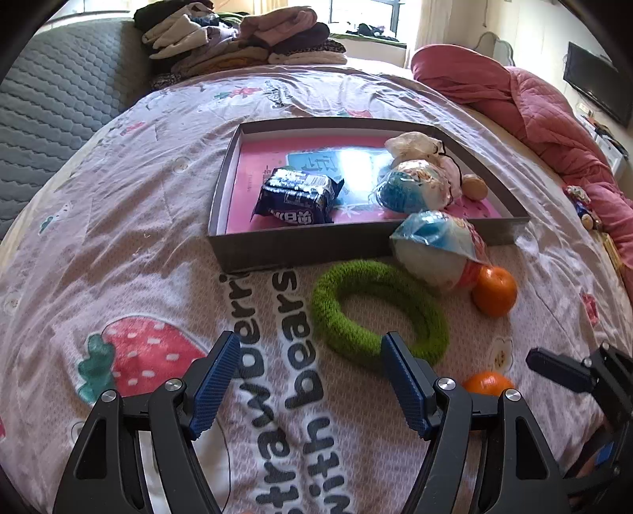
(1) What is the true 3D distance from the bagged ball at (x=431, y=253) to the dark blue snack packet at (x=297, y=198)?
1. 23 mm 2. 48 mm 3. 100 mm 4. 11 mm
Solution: 3.
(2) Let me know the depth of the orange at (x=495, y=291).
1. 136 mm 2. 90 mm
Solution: 1.
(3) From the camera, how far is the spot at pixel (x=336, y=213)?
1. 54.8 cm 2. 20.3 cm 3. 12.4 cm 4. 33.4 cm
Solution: 2.
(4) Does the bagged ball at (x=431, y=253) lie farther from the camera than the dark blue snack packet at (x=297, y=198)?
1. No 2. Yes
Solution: 1.
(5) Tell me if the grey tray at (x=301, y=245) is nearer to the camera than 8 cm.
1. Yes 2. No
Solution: 2.
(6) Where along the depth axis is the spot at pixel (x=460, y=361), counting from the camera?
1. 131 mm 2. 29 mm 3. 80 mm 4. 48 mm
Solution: 1.
